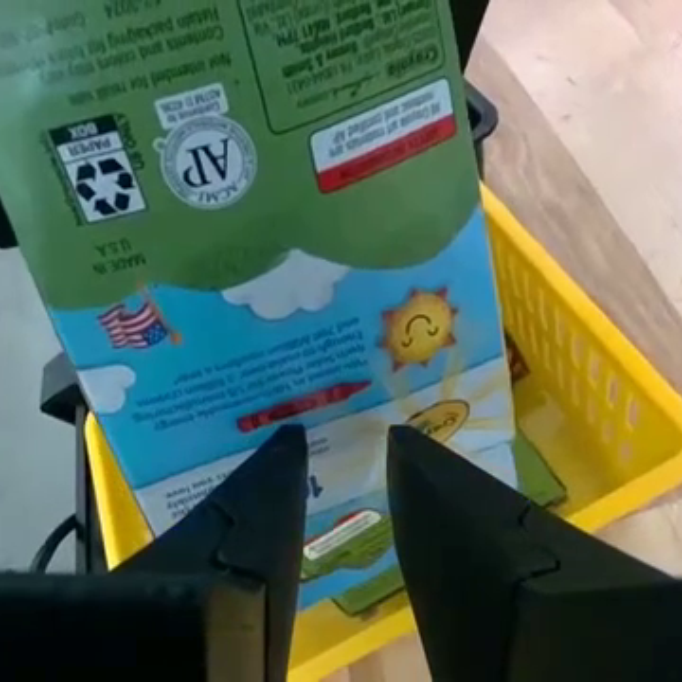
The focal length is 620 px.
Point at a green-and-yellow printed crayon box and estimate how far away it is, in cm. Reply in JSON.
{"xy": [226, 148], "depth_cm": 8.3}
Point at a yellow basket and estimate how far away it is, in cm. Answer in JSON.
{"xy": [618, 434], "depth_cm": 15.2}
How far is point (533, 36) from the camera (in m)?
0.26
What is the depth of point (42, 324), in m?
1.79
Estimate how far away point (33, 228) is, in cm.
8.3
